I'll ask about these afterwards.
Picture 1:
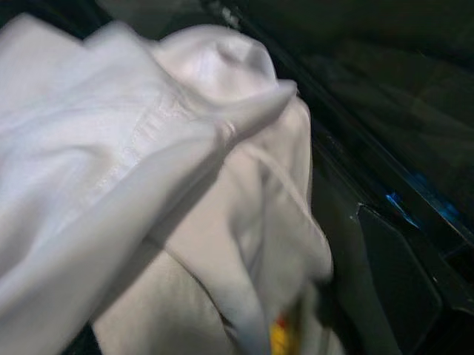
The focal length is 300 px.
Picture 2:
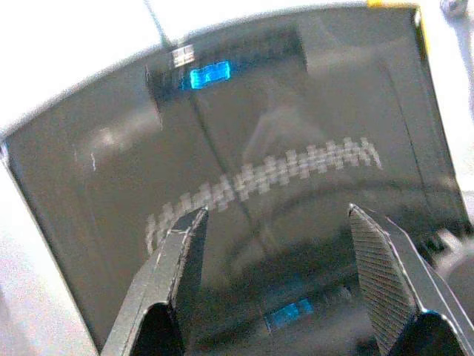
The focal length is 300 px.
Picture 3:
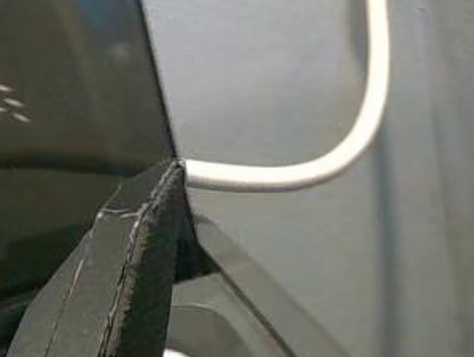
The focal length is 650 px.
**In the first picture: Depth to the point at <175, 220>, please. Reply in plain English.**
Roughly 92 mm from the viewpoint.

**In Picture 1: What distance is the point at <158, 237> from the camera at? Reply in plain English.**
Looks like 88 mm.

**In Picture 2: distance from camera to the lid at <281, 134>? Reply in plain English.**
It's about 301 mm away.

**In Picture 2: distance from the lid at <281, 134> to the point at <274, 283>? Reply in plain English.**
Estimated: 162 mm.

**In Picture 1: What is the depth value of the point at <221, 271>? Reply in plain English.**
About 90 mm from the camera.

